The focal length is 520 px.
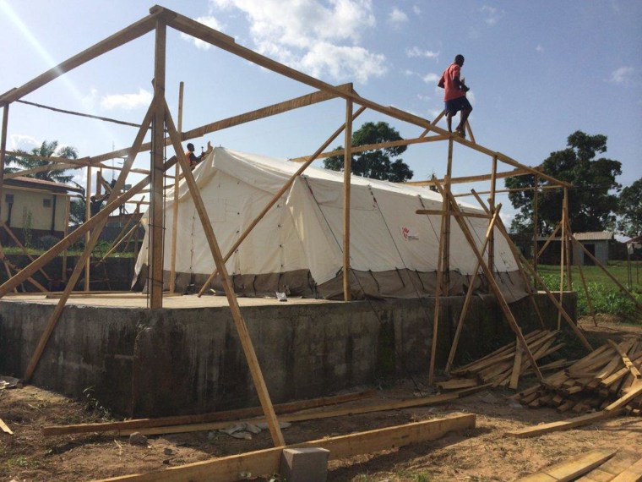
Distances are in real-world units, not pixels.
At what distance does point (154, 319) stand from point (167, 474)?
7.49 feet

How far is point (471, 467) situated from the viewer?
509cm

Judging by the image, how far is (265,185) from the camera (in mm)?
10609

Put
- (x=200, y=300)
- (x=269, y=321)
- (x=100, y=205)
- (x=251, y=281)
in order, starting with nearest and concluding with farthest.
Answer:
(x=269, y=321)
(x=200, y=300)
(x=251, y=281)
(x=100, y=205)

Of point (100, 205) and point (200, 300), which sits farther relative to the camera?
point (100, 205)

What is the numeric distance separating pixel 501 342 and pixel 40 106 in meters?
9.79

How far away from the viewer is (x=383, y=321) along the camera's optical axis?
28.6ft

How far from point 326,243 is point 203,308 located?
347 centimetres

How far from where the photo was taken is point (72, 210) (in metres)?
38.1

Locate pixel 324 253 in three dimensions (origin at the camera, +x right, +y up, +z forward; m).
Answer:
(0.07, -0.22, 9.27)

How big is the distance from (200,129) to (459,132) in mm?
5001

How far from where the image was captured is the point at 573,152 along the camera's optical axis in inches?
1512

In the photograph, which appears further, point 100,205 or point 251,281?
point 100,205

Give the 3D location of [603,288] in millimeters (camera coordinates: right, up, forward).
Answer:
(11458, -1935, 21250)

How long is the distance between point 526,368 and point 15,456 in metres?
8.19

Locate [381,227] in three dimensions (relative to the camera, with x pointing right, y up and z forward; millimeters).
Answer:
(1249, 288, 10836)

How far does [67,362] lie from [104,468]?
237 cm

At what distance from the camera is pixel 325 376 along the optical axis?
766cm

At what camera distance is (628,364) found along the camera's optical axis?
8.71 metres

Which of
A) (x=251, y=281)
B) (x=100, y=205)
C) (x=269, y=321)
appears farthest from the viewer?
(x=100, y=205)

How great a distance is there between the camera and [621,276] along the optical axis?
30812mm

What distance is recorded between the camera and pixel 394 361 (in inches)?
349

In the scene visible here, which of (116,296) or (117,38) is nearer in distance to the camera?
(117,38)
